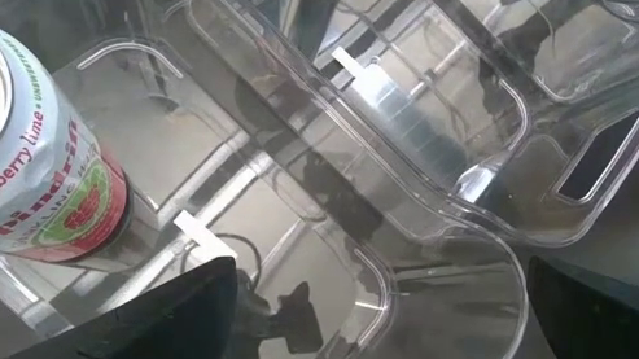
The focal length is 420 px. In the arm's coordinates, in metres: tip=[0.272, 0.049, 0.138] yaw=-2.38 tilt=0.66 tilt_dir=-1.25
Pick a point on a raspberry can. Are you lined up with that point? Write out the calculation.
Raspberry can: at (26, 187)
Spot straight below the gripper: (283, 292)
Error right in the picture ≈ -0.094 m
Error up in the picture ≈ 0.025 m
Picture right, in the arm's axes = (cos(yaw), sin(yaw)) = (cos(-2.38), sin(-2.38)) = (-0.724, -0.690)
Picture up, in the arm's axes = (-sin(yaw), cos(yaw)) = (0.690, -0.724)
Move = error right × picture right + error up × picture up = -0.094 × (-0.724, -0.690) + 0.025 × (0.690, -0.724) = (0.085, 0.047) m
Goal = tip + move = (0.272, 0.049) + (0.085, 0.047) = (0.357, 0.096) m
Length of the move = √(0.085² + 0.047²) = 0.097 m
Lined up (within 0.02 m)? 0.097 ≥ 0.02, so no
